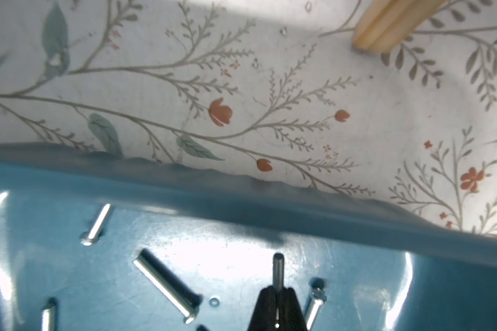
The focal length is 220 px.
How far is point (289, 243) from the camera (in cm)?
11.9
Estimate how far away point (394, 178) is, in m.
0.119
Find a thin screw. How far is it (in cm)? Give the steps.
Pixel: (176, 298)
Edge pixels: (139, 254), (194, 318)
Span in pixels = sqrt((194 - 139)^2 + (318 - 254)^2) = 84 px
Actual span ≈ 4.5 cm
Depth = focal length * actual span / span in pixels = 220 * 4.5 / 84 = 11.8 cm
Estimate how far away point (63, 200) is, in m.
0.105
